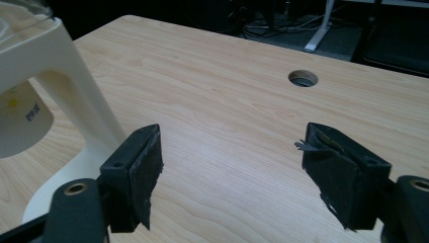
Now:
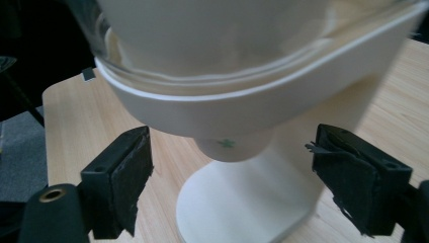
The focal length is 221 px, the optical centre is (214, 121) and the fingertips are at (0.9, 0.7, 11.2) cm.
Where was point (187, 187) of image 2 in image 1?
[36, 199]
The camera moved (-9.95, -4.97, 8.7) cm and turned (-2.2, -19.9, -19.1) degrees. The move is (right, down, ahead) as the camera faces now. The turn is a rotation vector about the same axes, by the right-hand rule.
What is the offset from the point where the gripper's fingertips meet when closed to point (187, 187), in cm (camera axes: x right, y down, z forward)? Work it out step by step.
Match in image 1: (36, 199)
Lens distortion: small
Without the rotation = (36, 199) rotated by (2.2, 19.9, 19.1) degrees = (127, 137)
Parallax in x = 127 - 187 = -60 px
Pixels from centre = 127 - 214 = -87 px
Depth = (focal length * move right - pixels from centre * move ahead) / parallax = (221 * (-9.95) - (-87) * 8.7) / (-60) = (-2198.95 - (-756.9)) / (-60) = -1442.05 / (-60) = 24.0 cm
Right of the camera = (x - centre x) * depth / focal length = (187 - 214) * 24.0 / 221 = -2.9 cm
Down from the camera = (y - centre y) * depth / focal length = (187 - 121) * 24.0 / 221 = 7.2 cm
From the fingertips = (right, down, depth) - fingertips = (-2.9, 7.2, 24.0) - (0.9, 0.7, 11.2) = (-3.8, 6.5, 12.8) cm
Between the fingers? no
